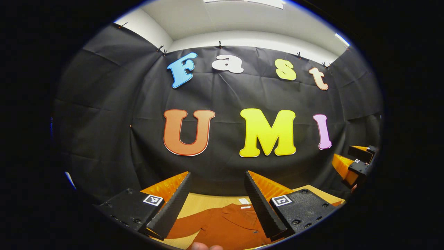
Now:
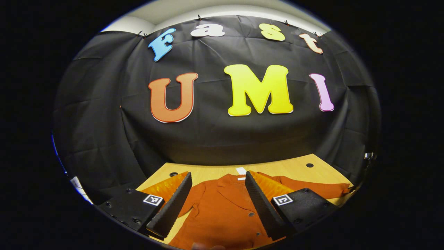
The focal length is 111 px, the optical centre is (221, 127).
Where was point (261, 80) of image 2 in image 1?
[271, 125]
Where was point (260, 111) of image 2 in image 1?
[267, 154]
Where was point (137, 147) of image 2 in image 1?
[141, 170]
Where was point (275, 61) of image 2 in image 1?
[285, 104]
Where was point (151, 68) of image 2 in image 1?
[168, 94]
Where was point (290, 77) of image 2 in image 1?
[296, 122]
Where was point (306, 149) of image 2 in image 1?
[302, 182]
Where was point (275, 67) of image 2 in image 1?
[284, 113]
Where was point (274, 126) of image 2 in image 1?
[277, 165]
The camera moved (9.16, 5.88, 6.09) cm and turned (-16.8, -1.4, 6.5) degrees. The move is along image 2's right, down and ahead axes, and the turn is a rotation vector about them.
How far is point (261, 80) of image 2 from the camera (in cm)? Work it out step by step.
Match in image 1: (271, 125)
Lens distortion: too large to triangulate
Estimated depth ≈ 53.3 cm
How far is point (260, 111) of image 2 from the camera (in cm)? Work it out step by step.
Match in image 1: (267, 154)
Lens distortion: too large to triangulate
Estimated depth ≈ 56.4 cm
